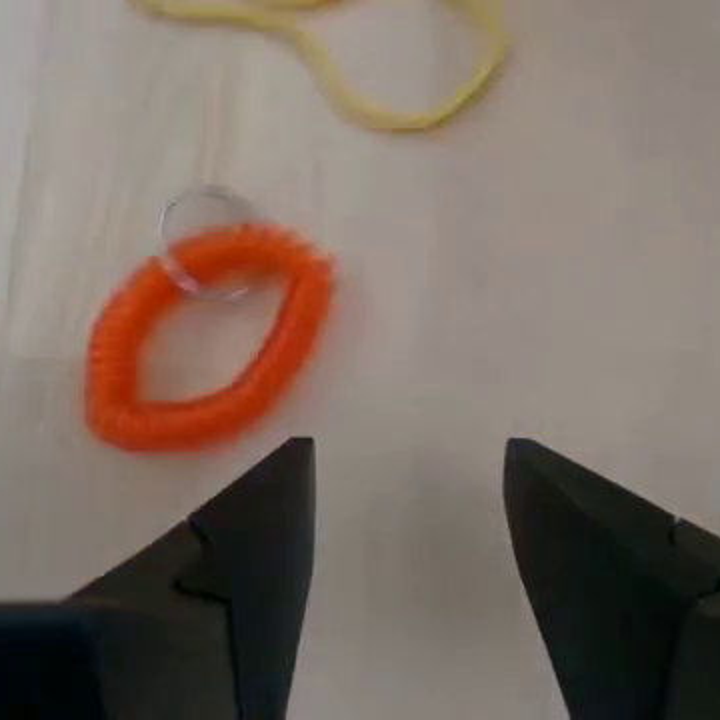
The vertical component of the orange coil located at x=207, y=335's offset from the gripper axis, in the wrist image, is 1.0 cm up.
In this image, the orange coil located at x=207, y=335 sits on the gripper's left.
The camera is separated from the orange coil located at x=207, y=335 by 14.3 cm.
